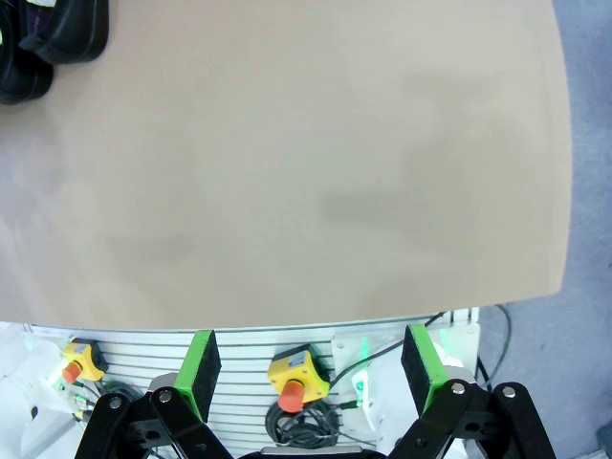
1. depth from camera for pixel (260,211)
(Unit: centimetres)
34.4 centimetres
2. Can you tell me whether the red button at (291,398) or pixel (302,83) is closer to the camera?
Pixel (302,83)
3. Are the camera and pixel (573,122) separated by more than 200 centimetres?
Nope
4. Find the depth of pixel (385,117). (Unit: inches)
11.7 inches
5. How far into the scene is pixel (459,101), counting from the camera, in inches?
11.1 inches
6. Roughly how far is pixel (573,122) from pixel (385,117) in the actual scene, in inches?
48.6 inches
